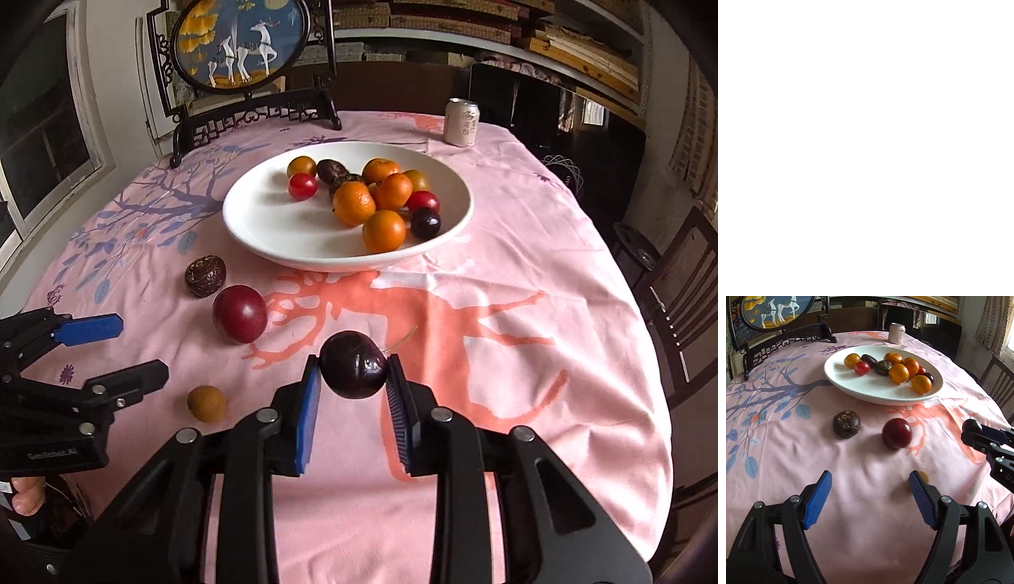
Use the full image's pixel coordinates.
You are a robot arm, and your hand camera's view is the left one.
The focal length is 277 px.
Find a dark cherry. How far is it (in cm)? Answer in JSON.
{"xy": [354, 370], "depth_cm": 10.8}
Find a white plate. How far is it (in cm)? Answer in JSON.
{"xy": [269, 224], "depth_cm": 26.5}
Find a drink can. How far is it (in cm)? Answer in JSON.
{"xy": [462, 122], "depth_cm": 40.4}
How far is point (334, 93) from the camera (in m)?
1.024
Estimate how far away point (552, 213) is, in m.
0.276
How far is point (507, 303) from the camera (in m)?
0.195
